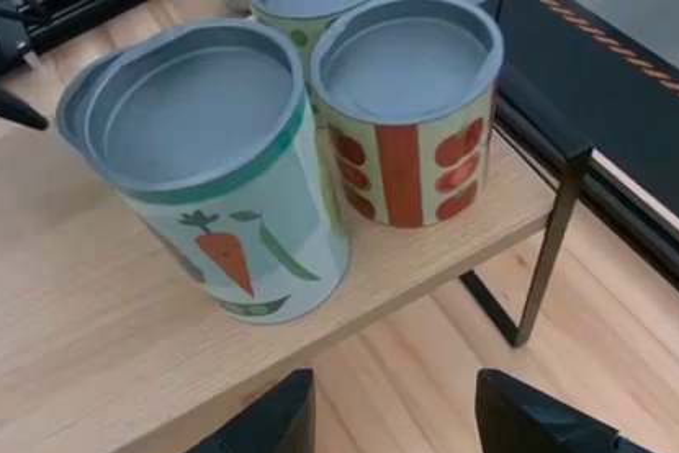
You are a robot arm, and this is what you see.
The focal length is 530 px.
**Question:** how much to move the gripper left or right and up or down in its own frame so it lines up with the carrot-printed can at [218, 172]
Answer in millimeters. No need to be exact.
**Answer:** 44 millimeters to the left and 39 millimeters up

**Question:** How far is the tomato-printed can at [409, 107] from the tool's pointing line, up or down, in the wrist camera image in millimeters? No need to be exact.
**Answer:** 53 millimeters up

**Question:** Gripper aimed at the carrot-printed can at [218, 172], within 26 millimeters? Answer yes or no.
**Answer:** no

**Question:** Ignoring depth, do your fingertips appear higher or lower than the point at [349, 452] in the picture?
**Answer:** higher

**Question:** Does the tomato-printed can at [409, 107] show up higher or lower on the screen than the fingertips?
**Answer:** higher

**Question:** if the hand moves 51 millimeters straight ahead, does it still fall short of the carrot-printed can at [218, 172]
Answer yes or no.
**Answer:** no

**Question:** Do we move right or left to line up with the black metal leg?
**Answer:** right

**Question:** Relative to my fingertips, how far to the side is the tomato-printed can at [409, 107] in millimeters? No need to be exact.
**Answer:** 8 millimeters to the right

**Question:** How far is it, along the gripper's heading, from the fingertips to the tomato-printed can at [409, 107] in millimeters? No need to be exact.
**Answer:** around 95 millimeters

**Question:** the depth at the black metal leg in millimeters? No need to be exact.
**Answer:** around 239 millimeters

